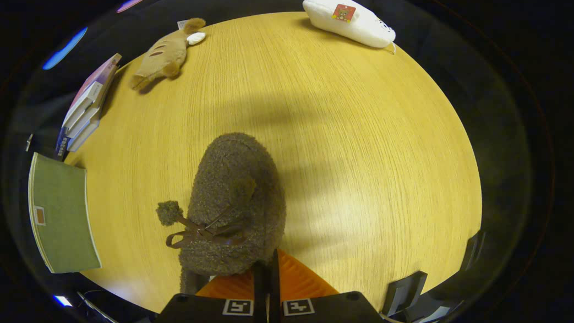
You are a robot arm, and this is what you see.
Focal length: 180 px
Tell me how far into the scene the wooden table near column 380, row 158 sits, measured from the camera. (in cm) 18.8
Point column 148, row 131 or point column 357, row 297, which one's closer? point column 357, row 297
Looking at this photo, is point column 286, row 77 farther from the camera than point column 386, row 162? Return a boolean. True
